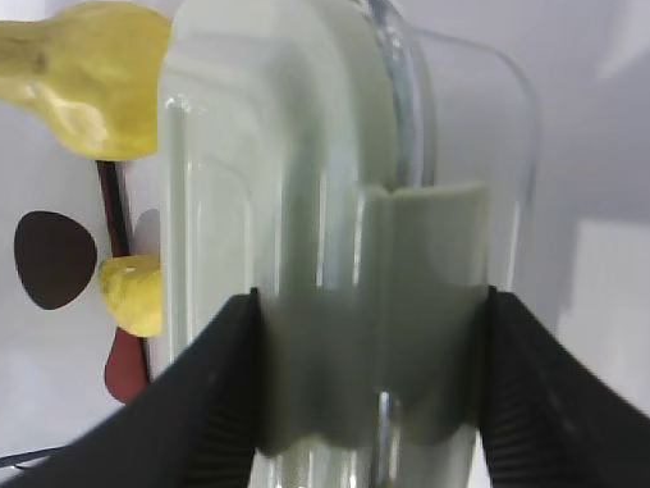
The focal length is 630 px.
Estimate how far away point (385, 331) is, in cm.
9.7
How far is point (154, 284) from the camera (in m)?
0.291
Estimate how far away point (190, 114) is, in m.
0.132
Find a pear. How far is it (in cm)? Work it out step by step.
Location: (81, 67)
Edges: (66, 9), (66, 146)
Apparent size = 146 - 9 = 137 px
Real size ≈ 5.8 cm
Depth = focal length * real size / apparent size = 630 * 5.8 / 137 = 26.7 cm
